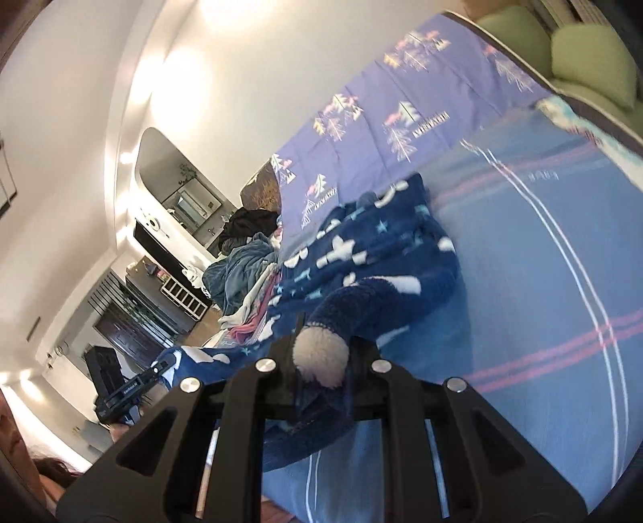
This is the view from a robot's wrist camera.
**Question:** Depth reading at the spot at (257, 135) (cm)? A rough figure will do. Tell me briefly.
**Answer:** About 162 centimeters.

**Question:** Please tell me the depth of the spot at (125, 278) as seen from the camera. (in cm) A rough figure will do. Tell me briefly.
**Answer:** Close to 376 centimeters.

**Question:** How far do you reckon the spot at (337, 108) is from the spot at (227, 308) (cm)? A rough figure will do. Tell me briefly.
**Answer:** Best guess: 127 centimeters.

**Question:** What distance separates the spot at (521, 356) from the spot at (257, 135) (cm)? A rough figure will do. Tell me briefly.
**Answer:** It's about 188 centimeters.

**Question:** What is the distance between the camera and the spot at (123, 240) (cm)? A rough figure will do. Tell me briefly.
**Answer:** I'd estimate 374 centimeters.

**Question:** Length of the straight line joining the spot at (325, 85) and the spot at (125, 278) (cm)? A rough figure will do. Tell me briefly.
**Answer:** Estimated: 489 centimeters.

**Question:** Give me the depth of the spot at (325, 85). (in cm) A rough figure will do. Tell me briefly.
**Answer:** About 124 centimeters.

